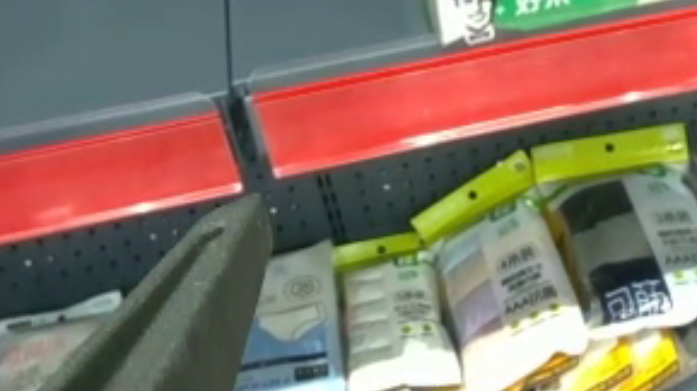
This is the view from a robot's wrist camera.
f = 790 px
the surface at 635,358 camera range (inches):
24.9
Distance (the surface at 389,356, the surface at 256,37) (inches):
14.6
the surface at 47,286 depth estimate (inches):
34.1
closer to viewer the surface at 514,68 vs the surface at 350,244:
surface at 514,68
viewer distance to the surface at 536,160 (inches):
30.1
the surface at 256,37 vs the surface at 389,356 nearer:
surface at 256,37
